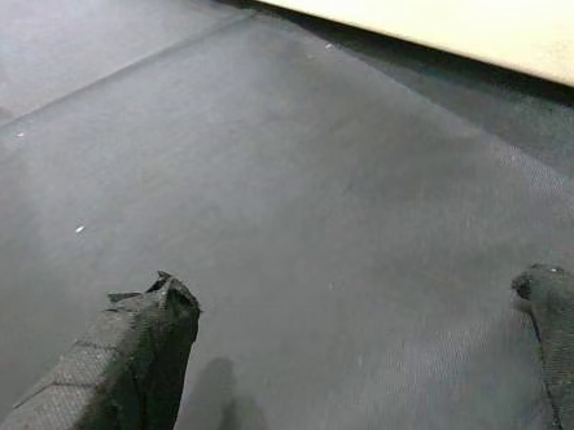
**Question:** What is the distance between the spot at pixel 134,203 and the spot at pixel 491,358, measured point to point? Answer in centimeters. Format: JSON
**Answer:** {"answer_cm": 12.8}

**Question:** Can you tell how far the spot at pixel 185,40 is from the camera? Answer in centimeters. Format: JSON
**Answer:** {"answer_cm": 26.6}

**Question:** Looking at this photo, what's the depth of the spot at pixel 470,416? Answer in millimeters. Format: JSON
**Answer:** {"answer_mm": 101}

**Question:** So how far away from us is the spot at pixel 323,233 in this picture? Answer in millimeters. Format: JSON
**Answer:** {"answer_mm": 151}

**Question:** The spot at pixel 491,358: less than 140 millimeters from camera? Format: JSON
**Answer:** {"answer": true}

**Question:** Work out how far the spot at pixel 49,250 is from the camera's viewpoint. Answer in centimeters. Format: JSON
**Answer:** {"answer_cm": 17.7}

